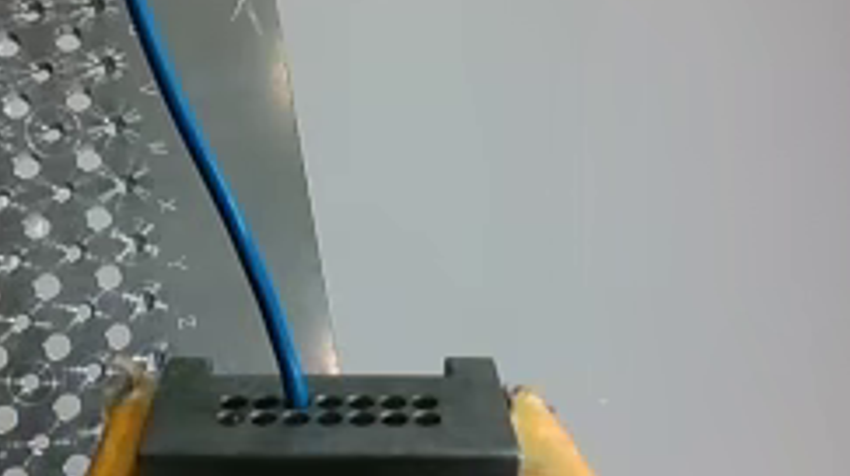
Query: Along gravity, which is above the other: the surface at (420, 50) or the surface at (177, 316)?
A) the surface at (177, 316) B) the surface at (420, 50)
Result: A
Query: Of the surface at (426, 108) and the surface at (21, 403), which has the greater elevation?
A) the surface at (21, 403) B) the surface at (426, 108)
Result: A
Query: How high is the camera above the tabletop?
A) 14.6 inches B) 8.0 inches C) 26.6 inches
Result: A
